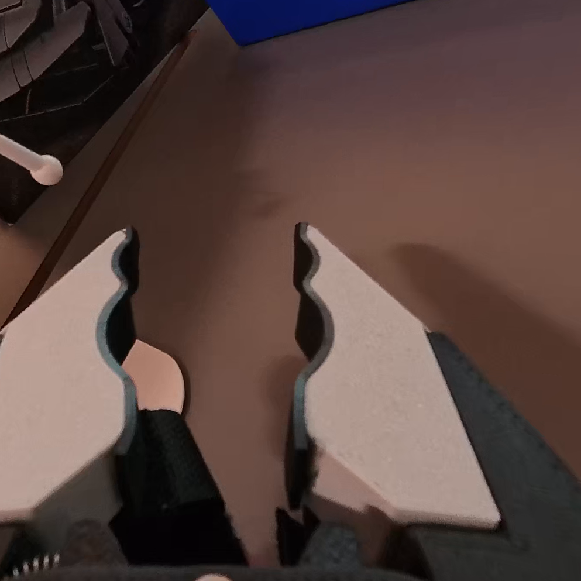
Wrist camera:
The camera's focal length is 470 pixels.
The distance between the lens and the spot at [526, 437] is 3.1 inches.
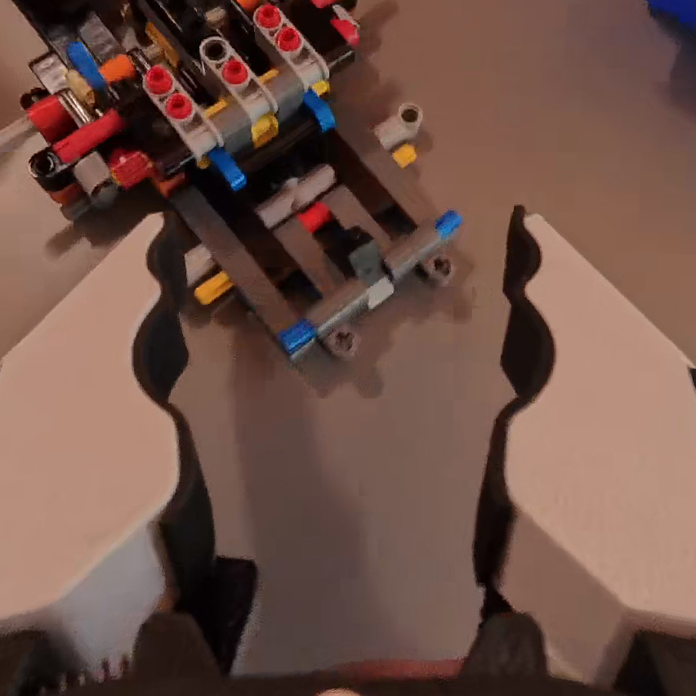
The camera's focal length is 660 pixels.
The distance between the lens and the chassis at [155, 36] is 6.3 inches.
